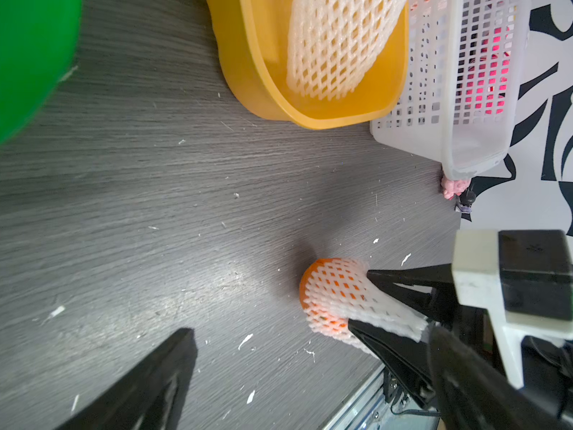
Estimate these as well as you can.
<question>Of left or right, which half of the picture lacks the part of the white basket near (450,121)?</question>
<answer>left</answer>
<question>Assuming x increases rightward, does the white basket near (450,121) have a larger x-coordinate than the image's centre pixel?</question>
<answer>yes</answer>
